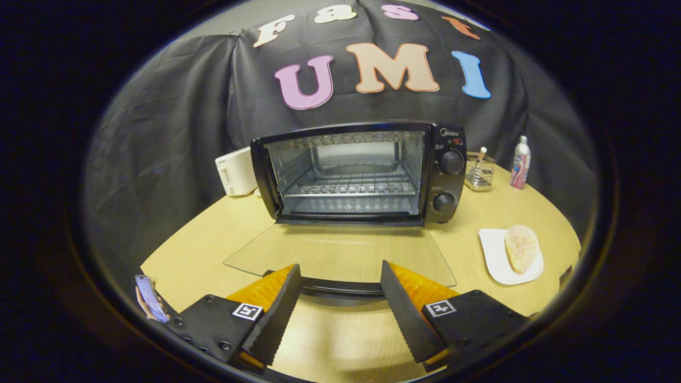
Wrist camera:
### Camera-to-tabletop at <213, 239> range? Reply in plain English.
Estimated at 12.3 inches.

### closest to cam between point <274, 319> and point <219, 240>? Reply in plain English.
It's point <274, 319>.

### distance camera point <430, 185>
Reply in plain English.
That's 9.6 inches.

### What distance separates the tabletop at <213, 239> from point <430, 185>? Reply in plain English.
Straight line: 18.2 inches.

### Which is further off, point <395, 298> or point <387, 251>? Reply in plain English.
Looks like point <387, 251>.

